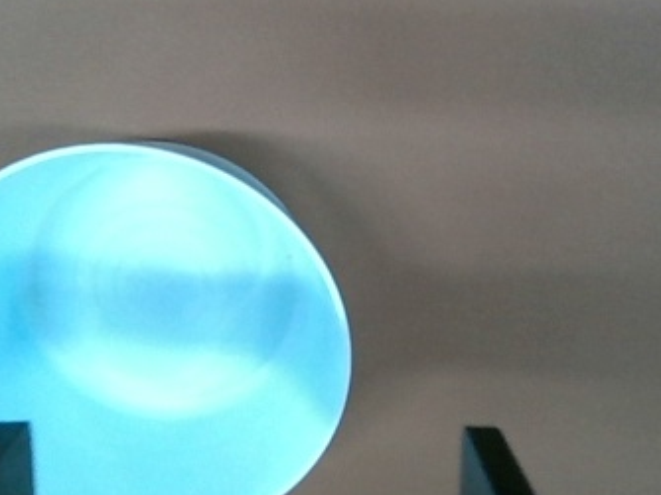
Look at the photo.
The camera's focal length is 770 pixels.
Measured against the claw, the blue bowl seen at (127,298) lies left.
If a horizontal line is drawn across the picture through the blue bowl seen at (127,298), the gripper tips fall below it.
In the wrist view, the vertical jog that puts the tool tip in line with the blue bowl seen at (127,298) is 0.7 cm up.
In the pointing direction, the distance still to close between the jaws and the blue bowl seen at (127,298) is 8.7 cm.
